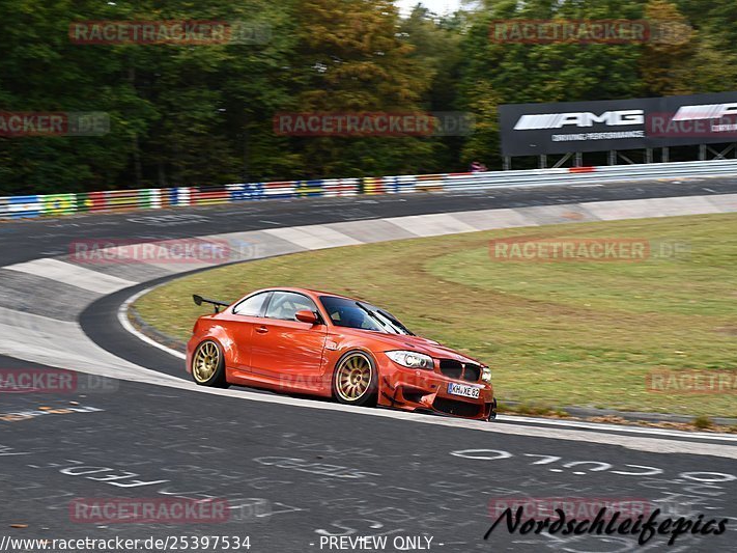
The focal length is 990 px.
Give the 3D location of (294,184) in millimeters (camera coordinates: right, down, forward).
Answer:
(-3492, -4378, 46779)

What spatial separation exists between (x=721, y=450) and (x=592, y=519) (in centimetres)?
249

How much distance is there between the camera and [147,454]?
289 inches

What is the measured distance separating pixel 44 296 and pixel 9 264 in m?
3.67

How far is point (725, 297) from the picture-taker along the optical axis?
22.8 m

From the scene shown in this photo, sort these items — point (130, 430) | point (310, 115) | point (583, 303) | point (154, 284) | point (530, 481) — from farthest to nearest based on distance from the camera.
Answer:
point (310, 115) > point (154, 284) > point (583, 303) > point (130, 430) > point (530, 481)

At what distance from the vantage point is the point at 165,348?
17.3 metres

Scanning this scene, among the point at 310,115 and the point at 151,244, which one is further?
the point at 310,115

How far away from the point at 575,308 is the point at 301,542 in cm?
1689

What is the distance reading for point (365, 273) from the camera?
90.6 feet

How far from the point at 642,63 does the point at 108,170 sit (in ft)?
113

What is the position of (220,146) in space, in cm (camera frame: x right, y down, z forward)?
(-828, -724, 5513)

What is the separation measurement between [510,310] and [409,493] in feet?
50.0

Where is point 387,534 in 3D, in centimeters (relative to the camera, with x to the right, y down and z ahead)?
(10, 144, 551)

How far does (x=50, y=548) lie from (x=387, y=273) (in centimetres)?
2252

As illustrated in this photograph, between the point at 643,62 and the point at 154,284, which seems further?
the point at 643,62

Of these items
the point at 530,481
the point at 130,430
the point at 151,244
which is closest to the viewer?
the point at 530,481

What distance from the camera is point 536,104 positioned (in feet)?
173

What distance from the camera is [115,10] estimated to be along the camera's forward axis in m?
48.7

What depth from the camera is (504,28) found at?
64.4m

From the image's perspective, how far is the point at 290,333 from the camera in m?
11.7

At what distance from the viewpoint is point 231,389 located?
12.3 meters

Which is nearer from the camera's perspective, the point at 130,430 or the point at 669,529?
the point at 669,529
